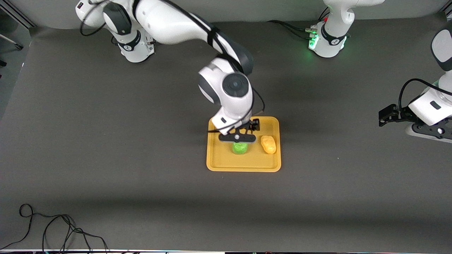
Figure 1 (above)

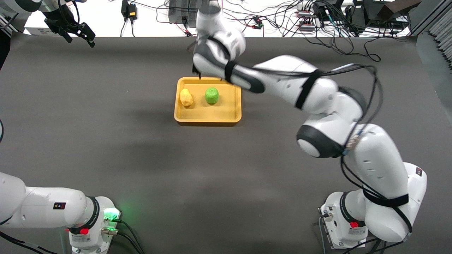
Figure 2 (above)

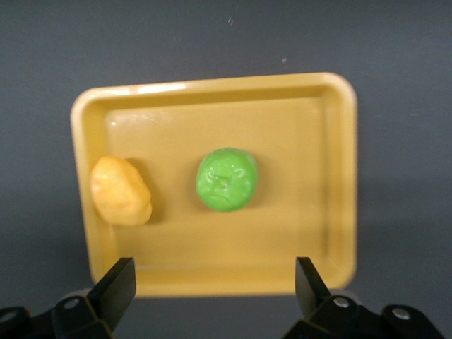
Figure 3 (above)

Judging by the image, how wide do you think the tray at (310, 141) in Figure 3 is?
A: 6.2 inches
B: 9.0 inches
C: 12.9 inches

C

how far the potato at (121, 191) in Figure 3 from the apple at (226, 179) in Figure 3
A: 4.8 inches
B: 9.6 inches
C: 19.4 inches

A

